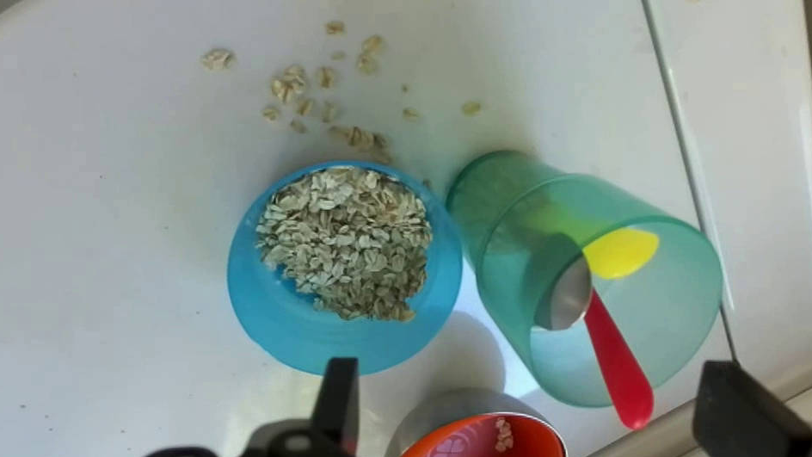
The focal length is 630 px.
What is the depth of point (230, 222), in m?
0.343
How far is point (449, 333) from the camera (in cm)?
41.1
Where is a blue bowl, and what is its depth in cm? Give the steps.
Position in the image: (301, 334)
Edge pixels: (228, 267), (461, 267)
Size in the image = 461 - 228 = 233 px
Physical size ≈ 12.1 cm
Distance from the camera = focal length * physical size / size in the image = 630 * 12.1 / 233 = 32.7 cm
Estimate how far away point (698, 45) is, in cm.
35.4
